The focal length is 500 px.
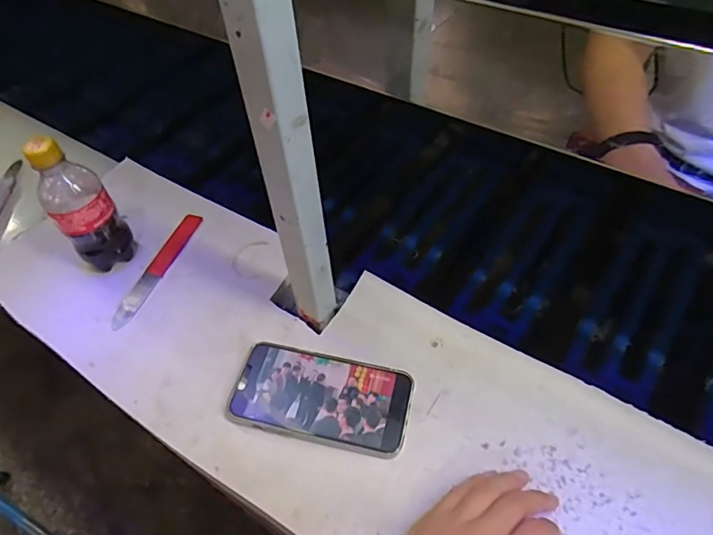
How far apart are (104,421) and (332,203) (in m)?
0.89

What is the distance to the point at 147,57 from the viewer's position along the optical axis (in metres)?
0.97

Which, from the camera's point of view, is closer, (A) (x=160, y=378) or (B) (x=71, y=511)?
(A) (x=160, y=378)

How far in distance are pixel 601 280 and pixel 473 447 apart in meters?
0.32

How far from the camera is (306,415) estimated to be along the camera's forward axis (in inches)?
17.70

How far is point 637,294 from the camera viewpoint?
2.027 feet

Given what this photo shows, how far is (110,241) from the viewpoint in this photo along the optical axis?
549mm

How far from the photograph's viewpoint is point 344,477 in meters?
0.42

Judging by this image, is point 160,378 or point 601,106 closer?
point 160,378

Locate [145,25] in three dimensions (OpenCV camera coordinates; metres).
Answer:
(-0.428, -0.490, 1.014)

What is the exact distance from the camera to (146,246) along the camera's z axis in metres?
0.59

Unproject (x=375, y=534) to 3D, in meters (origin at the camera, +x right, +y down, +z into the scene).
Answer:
(0.015, 0.210, 0.395)

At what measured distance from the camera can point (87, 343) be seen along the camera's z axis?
516mm

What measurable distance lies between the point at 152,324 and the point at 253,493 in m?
0.21

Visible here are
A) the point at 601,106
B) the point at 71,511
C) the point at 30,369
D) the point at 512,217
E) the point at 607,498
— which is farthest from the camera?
the point at 30,369

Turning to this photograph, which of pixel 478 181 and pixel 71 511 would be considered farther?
pixel 71 511

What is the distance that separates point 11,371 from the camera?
134.2 cm

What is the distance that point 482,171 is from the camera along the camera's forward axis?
0.75m

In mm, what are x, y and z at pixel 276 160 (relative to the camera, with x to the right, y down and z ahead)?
(-57, -75, 355)

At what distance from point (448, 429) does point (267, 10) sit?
357 millimetres

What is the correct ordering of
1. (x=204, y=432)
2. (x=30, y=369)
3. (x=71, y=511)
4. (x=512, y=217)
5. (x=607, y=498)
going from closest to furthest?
(x=607, y=498), (x=204, y=432), (x=512, y=217), (x=71, y=511), (x=30, y=369)

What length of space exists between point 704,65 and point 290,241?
0.59 meters

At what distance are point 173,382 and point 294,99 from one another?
30.2 cm
